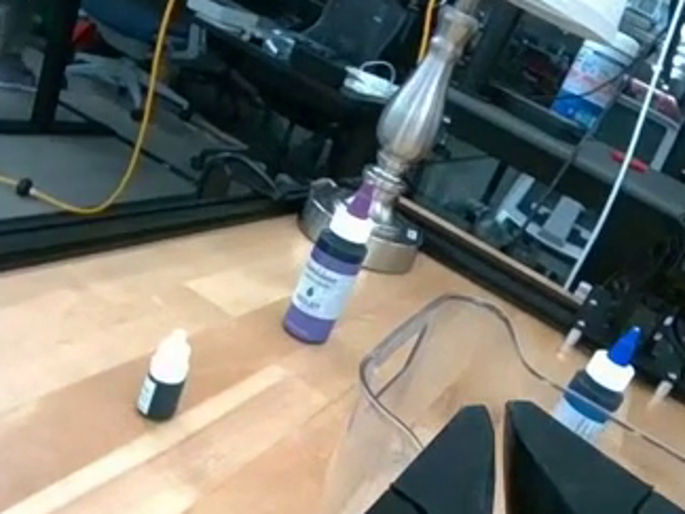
Input: Which is the closer of the two, the blue bottle at <332, 269> or the white cap at <168, 369>?
Output: the white cap
Input: Please compute the straight-line distance between the blue bottle at <332, 269> and the white cap at <168, 369>. No need to be exact. Spell it out.
Output: six inches
Input: Let me know the length of the blue bottle at <332, 269>. No need to be exact. Spell it out.
Output: five inches
Input: 2 inches of clearance, enough for the blue bottle at <332, 269>? (yes/no)
Output: yes
